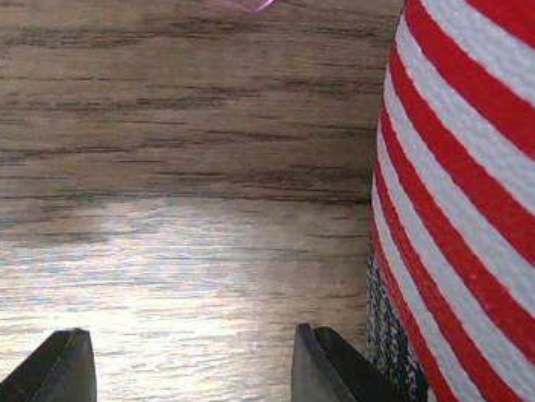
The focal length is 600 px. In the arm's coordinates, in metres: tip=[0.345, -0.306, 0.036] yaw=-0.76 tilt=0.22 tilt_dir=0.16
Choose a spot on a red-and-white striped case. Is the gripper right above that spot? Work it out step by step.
Red-and-white striped case: at (523, 172)
Where the gripper would land: (176, 283)
Offset right in the picture: about 0.025 m
Offset up in the picture: about 0.042 m
Picture right, in the arm's axes = (cos(yaw), sin(yaw)) = (cos(-0.76), sin(-0.76)) = (0.725, -0.689)
Picture up, in the arm's axes = (-sin(yaw), cos(yaw)) = (0.689, 0.725)
Move = offset right * picture right + offset up * picture up = 0.025 * (0.725, -0.689) + 0.042 * (0.689, 0.725) = (0.047, 0.013) m
New position = tip + move = (0.345, -0.306) + (0.047, 0.013) = (0.392, -0.293) m
Length of the move = sqrt(0.047^2 + 0.013^2) = 0.049 m
Lined up (within 0.02 m)? 0.049 >= 0.02, so no
